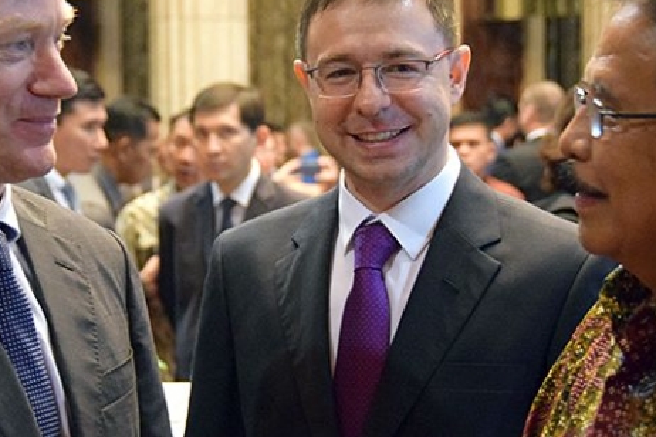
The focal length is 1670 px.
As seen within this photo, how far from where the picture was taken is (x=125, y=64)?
14.0m

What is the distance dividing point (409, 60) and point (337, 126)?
0.60ft

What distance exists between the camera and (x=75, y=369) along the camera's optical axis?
247 cm

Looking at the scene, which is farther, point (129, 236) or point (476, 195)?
point (129, 236)

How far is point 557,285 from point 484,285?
13 centimetres

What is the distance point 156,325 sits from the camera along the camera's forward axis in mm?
7323

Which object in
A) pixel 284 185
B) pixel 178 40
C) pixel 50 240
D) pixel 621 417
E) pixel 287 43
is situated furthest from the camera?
pixel 287 43

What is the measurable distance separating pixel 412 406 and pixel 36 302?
2.57 ft

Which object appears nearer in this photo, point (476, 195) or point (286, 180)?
point (476, 195)

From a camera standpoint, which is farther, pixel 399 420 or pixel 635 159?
pixel 399 420

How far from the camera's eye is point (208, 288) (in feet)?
10.8

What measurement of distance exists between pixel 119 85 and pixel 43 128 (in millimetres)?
11716

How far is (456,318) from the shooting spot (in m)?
3.03

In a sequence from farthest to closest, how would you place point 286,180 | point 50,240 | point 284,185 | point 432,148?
point 286,180
point 284,185
point 432,148
point 50,240

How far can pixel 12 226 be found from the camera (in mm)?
2485

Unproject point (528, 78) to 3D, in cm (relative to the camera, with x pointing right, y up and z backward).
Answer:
(199, 138, -1658)

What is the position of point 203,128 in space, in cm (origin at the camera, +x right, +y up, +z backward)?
(-57, 42, -772)

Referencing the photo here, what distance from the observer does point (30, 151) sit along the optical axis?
2.38 metres

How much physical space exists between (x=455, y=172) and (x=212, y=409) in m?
0.65

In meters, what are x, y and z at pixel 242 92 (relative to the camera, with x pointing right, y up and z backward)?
(-0.41, 0.59, -7.89)

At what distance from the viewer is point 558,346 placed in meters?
3.01

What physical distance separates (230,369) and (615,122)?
51.9 inches

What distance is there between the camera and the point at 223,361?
3201 millimetres
